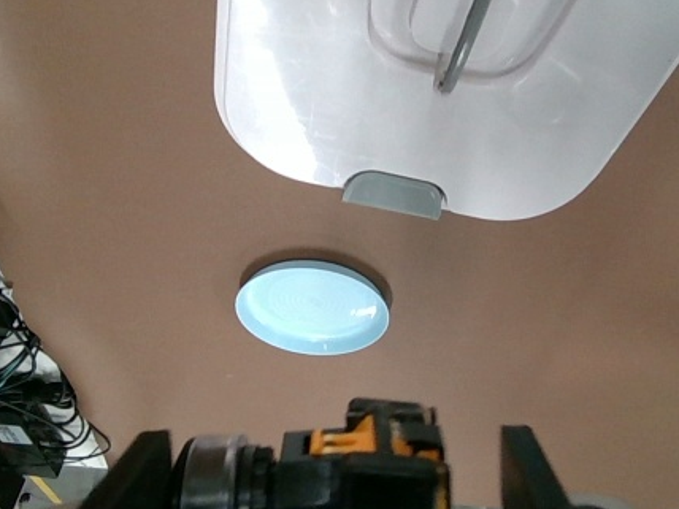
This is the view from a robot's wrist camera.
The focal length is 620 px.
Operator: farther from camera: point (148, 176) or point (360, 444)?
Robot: point (148, 176)
